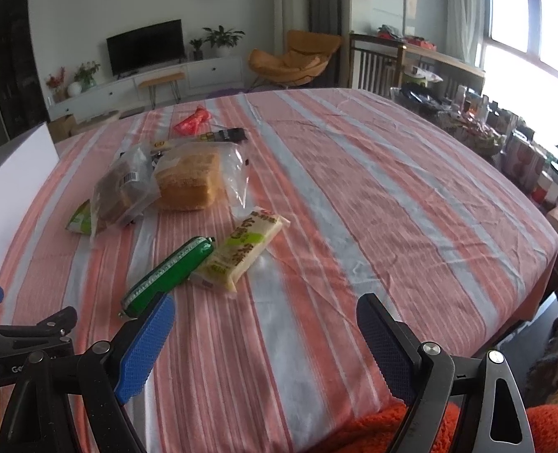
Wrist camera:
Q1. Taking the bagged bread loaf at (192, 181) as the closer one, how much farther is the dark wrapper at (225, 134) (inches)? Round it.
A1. approx. 6 in

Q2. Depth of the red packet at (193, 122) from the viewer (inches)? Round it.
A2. approx. 16 in

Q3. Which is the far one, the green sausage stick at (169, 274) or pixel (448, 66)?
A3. pixel (448, 66)

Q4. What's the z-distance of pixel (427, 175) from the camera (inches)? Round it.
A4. approx. 13 in

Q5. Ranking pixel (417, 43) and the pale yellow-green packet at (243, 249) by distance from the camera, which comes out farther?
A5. pixel (417, 43)

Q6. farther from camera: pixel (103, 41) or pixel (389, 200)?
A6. pixel (103, 41)

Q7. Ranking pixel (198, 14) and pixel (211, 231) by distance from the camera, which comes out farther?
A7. pixel (198, 14)

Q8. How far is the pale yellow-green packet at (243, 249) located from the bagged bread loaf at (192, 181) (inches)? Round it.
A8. approx. 4 in

